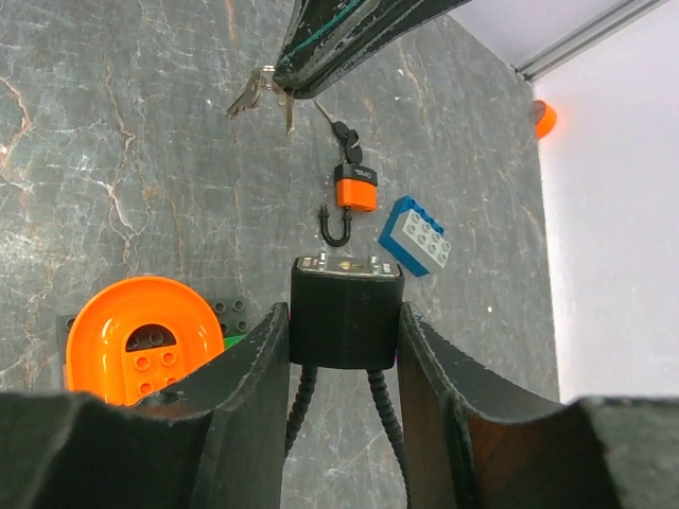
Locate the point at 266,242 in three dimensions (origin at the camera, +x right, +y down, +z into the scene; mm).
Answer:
(-63, -10, 401)

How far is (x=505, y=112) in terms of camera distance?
29.02 inches

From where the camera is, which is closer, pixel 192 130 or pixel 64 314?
pixel 64 314

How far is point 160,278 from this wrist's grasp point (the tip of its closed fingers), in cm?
20.0

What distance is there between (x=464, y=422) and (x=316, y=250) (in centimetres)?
37.6

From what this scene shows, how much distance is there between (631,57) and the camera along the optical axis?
722mm

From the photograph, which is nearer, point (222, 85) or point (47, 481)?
point (47, 481)

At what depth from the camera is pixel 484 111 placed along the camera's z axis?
0.696 m

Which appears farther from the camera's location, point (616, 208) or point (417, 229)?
point (616, 208)

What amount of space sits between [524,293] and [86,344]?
0.539m

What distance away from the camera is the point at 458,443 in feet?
0.198

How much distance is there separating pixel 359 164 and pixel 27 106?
28.4 cm

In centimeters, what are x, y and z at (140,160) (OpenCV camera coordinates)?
(-15.2, -7.2, 35.3)

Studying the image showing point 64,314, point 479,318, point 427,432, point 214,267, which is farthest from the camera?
point 479,318

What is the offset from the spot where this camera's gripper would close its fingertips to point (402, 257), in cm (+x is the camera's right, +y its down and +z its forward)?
(6.5, -1.4, 33.6)

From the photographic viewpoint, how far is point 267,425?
0.300 feet

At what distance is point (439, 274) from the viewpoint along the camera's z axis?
0.528 metres

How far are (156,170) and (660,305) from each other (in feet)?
2.007

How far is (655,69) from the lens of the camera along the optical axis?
26.89 inches

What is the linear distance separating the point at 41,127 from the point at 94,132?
1.29 inches

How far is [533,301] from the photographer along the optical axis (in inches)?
24.96

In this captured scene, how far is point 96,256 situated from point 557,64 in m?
0.846

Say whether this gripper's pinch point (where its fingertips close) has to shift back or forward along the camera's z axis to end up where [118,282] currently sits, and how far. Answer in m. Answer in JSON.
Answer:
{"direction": "forward", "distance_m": 0.143}

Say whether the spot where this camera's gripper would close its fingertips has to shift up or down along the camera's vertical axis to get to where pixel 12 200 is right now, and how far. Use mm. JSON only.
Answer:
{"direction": "up", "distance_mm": 51}

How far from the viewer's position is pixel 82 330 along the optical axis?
0.274 meters

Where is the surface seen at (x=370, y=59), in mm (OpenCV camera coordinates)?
(39, -238, 560)

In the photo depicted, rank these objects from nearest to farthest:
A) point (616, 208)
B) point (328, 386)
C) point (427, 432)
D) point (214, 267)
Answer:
point (427, 432)
point (214, 267)
point (328, 386)
point (616, 208)
